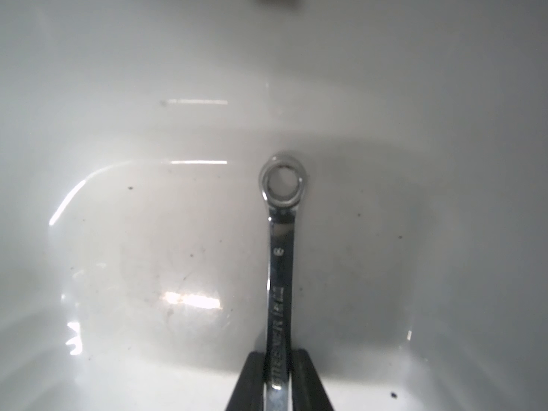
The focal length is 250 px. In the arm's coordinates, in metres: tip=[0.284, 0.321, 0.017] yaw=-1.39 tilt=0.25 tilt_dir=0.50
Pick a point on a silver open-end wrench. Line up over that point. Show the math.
Silver open-end wrench: at (281, 204)
Going straight down, the gripper lands at: (271, 358)
Gap right in the image ≈ 0.003 m
Gap up in the image ≈ 0.056 m
Image right, in the arm's axes = (cos(yaw), sin(yaw)) = (cos(-1.39), sin(-1.39)) = (0.180, -0.984)
Image up, in the arm's axes = (-sin(yaw), cos(yaw)) = (0.984, 0.180)
Move = gap right × image right + gap up × image up = 0.003 × (0.180, -0.984) + 0.056 × (0.984, 0.180) = (0.056, 0.007) m
Goal = tip + move = (0.284, 0.321) + (0.056, 0.007) = (0.340, 0.328) m
Length of the move = √(0.056² + 0.007²) = 0.056 m
Lined up to begin with (within 0.02 m)? 0.056 ≥ 0.02, so no
